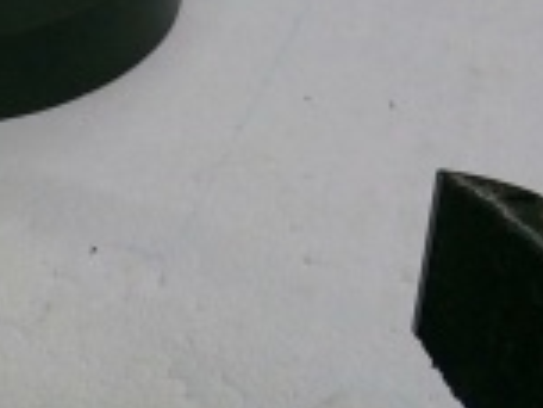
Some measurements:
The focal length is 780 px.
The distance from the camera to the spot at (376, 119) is 10 in.
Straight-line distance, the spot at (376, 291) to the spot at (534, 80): 4 in.
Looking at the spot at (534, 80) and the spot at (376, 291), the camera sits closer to the spot at (376, 291).
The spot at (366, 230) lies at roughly 8 in from the camera.
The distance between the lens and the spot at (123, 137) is 9 in.
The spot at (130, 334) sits 7 in from the camera.
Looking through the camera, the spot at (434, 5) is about 12 in away.
